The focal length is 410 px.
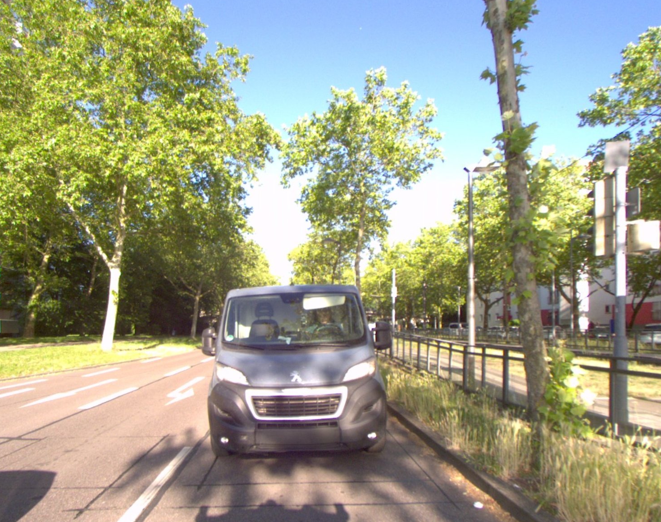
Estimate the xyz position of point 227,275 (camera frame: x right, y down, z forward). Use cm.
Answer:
(-1163, 154, 4400)

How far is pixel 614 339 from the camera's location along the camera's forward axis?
604cm

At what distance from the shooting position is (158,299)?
169ft

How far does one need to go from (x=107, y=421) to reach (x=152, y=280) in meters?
47.9

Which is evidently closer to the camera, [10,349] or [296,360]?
[296,360]

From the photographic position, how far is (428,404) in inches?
264

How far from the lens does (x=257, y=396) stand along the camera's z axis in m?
3.97

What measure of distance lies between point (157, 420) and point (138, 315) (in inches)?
1599

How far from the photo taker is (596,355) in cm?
1699

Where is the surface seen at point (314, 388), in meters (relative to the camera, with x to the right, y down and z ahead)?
(-0.20, 1.30, 4.07)

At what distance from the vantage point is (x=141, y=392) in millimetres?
10231

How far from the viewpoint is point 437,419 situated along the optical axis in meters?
5.94

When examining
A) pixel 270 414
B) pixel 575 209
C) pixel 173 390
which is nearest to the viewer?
pixel 270 414

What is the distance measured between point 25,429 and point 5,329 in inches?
1674

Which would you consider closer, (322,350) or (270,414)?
(270,414)

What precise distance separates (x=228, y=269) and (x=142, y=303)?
15.7 metres

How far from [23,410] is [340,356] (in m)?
7.95

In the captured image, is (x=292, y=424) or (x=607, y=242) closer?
(x=292, y=424)

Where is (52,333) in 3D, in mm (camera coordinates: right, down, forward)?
(-24448, 6020, 32227)

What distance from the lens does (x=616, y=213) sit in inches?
252

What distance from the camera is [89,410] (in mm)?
7975

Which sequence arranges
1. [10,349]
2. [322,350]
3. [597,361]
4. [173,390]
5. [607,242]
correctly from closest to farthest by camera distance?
[322,350], [607,242], [173,390], [597,361], [10,349]

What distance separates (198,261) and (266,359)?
3297 cm
